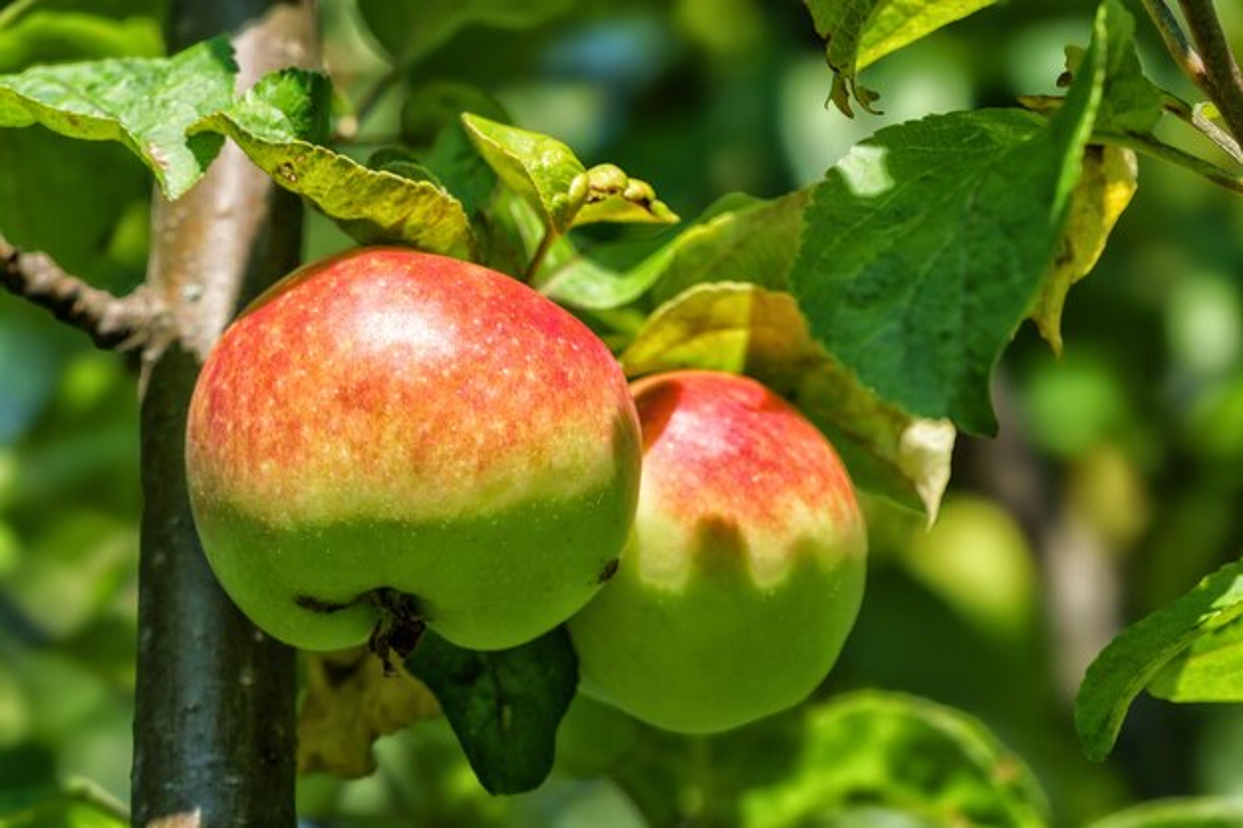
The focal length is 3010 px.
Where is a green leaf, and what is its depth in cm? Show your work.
Position in the image: (803, 382)
Edges: (668, 302), (946, 477)
Size in the image = √((946 − 668)² + (477 − 302)²) = 328 px
Actual size ≈ 5.9 cm
Depth = focal length × actual size / size in the image = 3010 × 5.9 / 328 = 54.1 cm
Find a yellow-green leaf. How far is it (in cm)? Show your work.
Position in the image: (1085, 231)
Edges: (1041, 334), (1120, 147)
Size in the image = √((1120 − 1041)² + (334 − 147)²) = 203 px
Actual size ≈ 3.4 cm
Depth = focal length × actual size / size in the image = 3010 × 3.4 / 203 = 50.4 cm
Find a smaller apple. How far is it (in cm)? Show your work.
Position in the image: (725, 562)
Edges: (690, 729), (761, 388)
Size in the image = √((761 − 690)² + (729 − 388)²) = 348 px
Actual size ≈ 5.9 cm
Depth = focal length × actual size / size in the image = 3010 × 5.9 / 348 = 51.0 cm
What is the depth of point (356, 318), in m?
0.466
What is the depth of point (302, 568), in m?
0.464
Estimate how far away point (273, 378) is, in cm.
46.5
